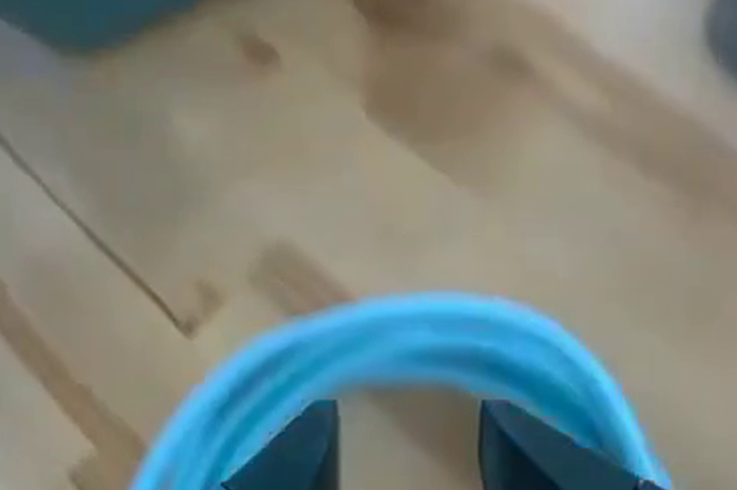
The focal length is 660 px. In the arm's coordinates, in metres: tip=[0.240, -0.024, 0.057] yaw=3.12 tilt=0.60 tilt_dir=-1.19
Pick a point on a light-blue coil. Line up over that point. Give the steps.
Light-blue coil: pixel (386, 376)
Spot straight below the gripper: (471, 438)
Gap right in the picture ≈ -0.023 m
Gap up in the picture ≈ 0.016 m
Picture right, in the arm's axes = (cos(yaw), sin(yaw)) = (cos(3.12), sin(3.12)) = (-1.000, 0.022)
Picture up, in the arm's axes = (-sin(yaw), cos(yaw)) = (-0.022, -1.000)
Move = gap right × picture right + gap up × picture up = -0.023 × (-1.000, 0.022) + 0.016 × (-0.022, -1.000) = (0.023, -0.017) m
Goal = tip + move = (0.240, -0.024) + (0.023, -0.017) = (0.263, -0.041) m
Length of the move = √(0.023² + (-0.017)²) = 0.029 m
Lined up already (within 0.02 m)? 0.029 ≥ 0.02, so no
